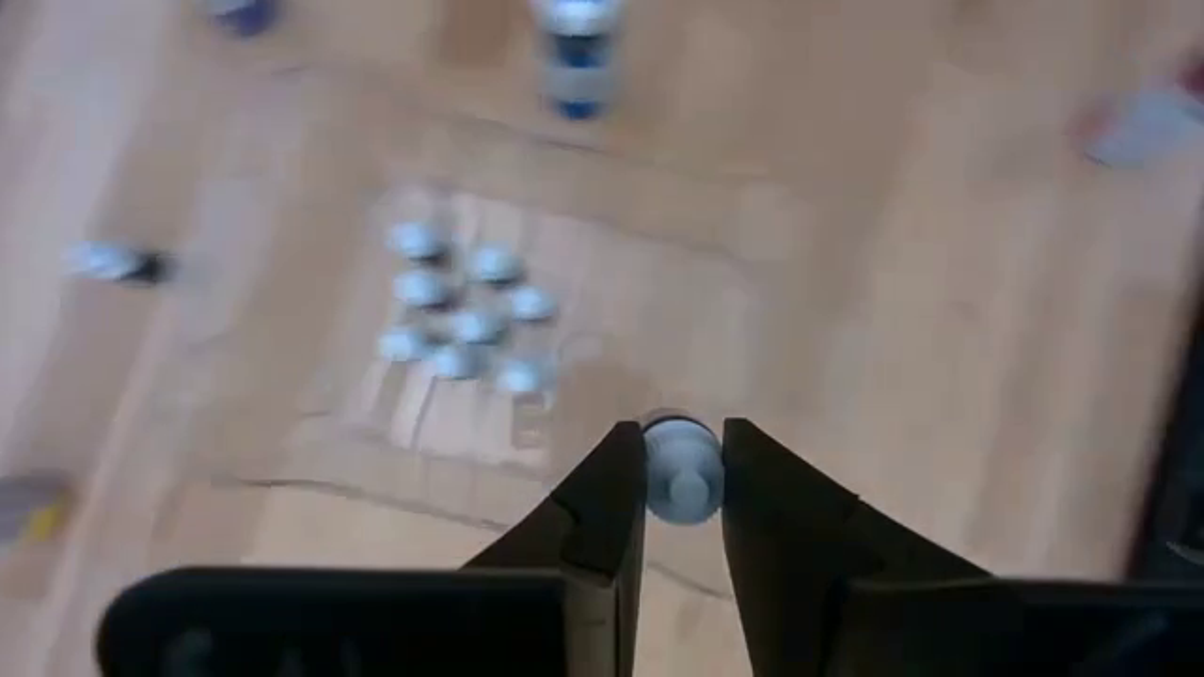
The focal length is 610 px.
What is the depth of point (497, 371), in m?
0.332
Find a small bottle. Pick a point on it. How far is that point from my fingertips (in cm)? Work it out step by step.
Where the fingertips would meet: at (664, 452), depth ≈ 11.0 cm
Small bottle: at (681, 467), depth ≈ 9.2 cm
Ahead = object depth − fingertip depth = 9.2 − 11.0 = -1.8 cm
Right of the fingertips ≈ 0.1 cm
Down from the fingertips ≈ -0.1 cm
Straight-line distance = √(ahead² + right² + down²) = √((-1.8)² + 0.1² + (-0.1)²) = 1.8 cm
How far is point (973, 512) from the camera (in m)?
0.340
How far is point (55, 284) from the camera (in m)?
0.325
